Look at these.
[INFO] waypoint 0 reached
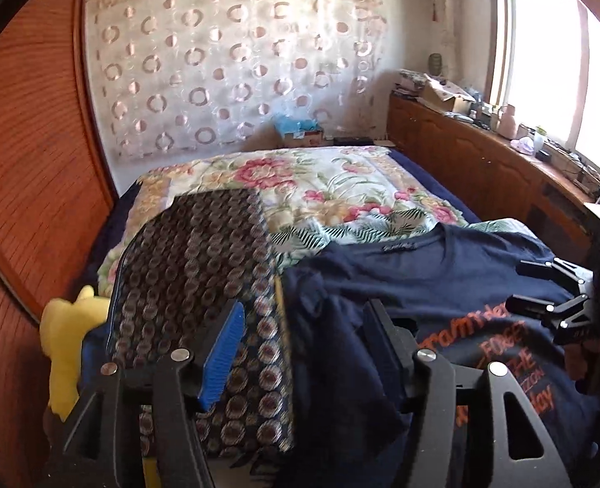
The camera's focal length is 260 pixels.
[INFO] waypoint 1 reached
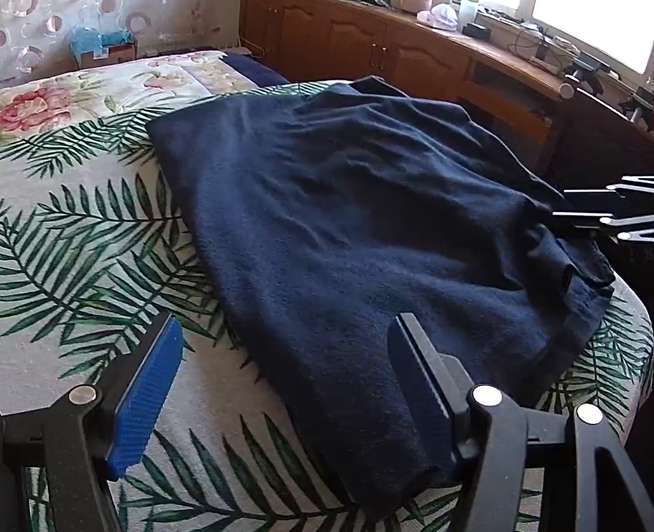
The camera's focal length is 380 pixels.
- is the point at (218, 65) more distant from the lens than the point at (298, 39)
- No.
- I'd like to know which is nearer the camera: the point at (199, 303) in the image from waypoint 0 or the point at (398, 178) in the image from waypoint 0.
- The point at (199, 303) in the image from waypoint 0.
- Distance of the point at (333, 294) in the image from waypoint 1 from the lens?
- 17.9 centimeters.
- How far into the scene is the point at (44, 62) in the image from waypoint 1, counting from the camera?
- 124.8 centimeters.
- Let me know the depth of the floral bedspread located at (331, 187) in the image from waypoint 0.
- 100.3 centimeters.
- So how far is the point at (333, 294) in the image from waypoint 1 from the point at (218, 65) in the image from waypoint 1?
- 126.2 centimeters.
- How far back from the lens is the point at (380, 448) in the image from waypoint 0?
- 14.7 centimeters.
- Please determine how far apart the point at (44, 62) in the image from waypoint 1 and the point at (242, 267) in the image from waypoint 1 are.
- 193.1 centimeters.
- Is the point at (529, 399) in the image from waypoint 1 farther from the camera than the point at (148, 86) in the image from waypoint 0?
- No.
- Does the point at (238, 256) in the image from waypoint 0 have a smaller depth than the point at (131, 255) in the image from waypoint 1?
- No.
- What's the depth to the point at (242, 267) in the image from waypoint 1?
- 18.9 centimeters.
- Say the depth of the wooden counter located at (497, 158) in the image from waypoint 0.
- 106.5 centimeters.
